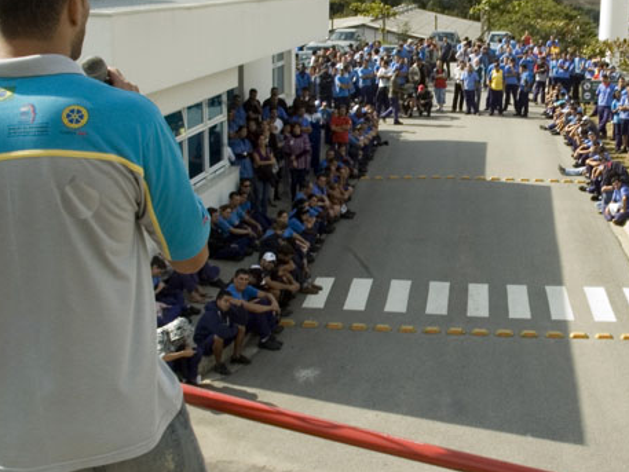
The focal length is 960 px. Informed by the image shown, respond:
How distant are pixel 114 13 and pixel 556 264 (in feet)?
33.5

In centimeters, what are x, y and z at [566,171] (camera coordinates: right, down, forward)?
(695, -179, 2608)

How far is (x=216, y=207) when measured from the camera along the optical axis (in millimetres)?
20226

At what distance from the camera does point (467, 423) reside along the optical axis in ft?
40.7

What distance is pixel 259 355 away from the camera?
581 inches

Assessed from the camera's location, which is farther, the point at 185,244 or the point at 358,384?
the point at 358,384

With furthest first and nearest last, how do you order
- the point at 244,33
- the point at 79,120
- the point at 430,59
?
the point at 430,59 > the point at 244,33 > the point at 79,120

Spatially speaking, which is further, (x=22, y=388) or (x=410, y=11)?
(x=410, y=11)

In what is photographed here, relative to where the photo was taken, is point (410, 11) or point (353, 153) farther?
point (410, 11)

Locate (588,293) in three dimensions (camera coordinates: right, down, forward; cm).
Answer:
(510, 108, 1756)

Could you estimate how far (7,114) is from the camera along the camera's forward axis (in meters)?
2.22

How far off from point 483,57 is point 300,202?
1880cm

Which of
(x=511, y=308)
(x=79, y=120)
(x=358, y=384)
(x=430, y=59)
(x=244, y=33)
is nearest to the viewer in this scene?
(x=79, y=120)

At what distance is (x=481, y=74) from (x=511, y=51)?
2307 mm

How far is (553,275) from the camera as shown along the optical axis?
18.5 metres

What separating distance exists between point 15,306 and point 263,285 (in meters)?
13.4

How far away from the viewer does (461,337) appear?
50.7ft

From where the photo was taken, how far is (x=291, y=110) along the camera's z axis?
24.1m

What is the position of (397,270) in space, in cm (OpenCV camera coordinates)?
(163, 68, 1890)

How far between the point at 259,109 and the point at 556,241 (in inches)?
294

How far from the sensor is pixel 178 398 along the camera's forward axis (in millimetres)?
2567

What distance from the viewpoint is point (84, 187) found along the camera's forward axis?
2.20 meters

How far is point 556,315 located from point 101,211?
49.5ft
